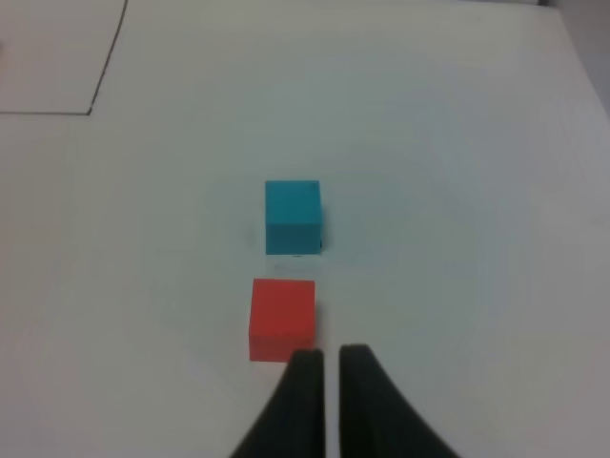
How wide do my fingers need to spread to hold the red cube at (282, 320), in centimetres? Return JSON. -> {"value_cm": 4.1}
the blue cube at (292, 217), width
Use centimetres. Return JSON. -> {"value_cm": 4.1}
Kindly provide the distance between the blue cube at (292, 217) and the red cube at (282, 320). Use centimetres. Return JSON. -> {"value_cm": 8.3}
